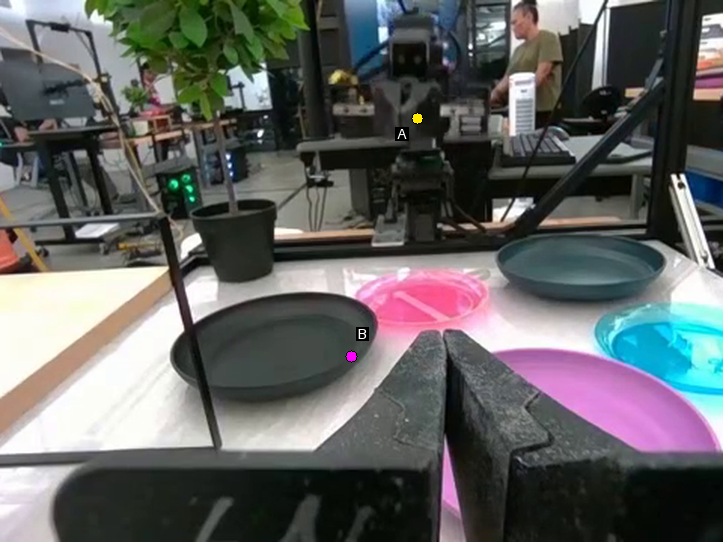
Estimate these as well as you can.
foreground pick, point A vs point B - point B
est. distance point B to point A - 10.9 inches
